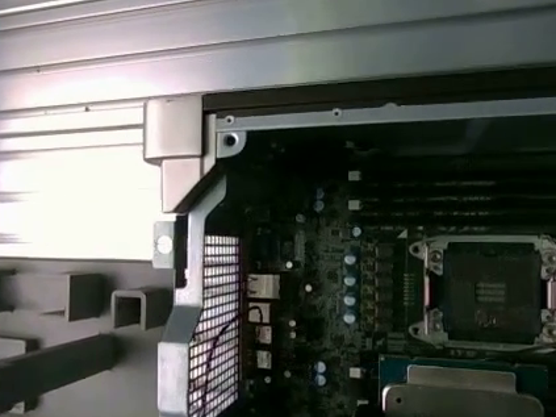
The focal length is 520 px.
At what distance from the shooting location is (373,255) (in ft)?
1.081

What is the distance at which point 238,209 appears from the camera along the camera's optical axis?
0.894ft

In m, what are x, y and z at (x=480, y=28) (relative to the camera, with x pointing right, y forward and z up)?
(0.130, 0.346, 0.116)

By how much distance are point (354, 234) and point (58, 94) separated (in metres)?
0.272

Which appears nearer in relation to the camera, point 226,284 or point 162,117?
point 162,117

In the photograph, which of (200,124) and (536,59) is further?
(536,59)

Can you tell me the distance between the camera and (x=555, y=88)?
0.625 ft

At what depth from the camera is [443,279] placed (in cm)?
31.8

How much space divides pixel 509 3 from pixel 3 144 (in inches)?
15.83

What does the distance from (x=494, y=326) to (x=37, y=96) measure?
387 millimetres

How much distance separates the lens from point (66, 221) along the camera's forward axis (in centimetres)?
41.4

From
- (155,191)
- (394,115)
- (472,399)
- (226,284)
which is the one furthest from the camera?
(155,191)

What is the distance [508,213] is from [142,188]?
254mm

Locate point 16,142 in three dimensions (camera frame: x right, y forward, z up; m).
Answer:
(-0.223, 0.433, 0.056)

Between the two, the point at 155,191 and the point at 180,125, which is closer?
the point at 180,125

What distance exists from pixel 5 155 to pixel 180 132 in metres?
0.289

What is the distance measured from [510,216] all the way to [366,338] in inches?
4.46

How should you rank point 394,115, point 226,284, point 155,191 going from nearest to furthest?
point 394,115
point 226,284
point 155,191

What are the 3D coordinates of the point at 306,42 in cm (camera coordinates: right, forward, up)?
(2.0, 37.5, 11.7)

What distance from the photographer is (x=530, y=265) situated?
0.306m

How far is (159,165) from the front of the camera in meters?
0.239

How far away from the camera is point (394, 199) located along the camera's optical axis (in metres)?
0.327

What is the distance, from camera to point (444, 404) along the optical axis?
6.21 inches
